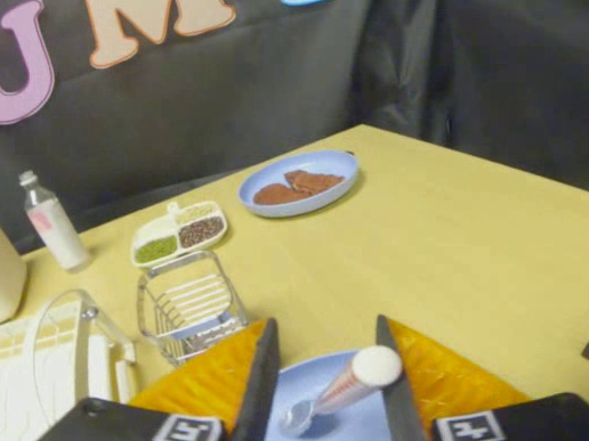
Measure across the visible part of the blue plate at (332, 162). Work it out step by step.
Real span ≈ 21.3 cm
Opposite edges: (239, 199), (357, 169)
Span in the image = √((357 − 239)² + (199 − 169)²) = 122 px
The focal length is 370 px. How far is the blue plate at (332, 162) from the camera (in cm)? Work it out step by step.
Depth = focal length × real span ÷ span in the image = 370 × 21.3 ÷ 122 = 64.6 cm
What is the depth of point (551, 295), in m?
0.285
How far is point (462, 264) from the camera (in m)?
0.369
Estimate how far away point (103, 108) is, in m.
0.777
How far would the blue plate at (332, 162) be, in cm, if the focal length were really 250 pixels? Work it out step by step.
Depth = focal length × real span ÷ span in the image = 250 × 21.3 ÷ 122 = 43.6 cm
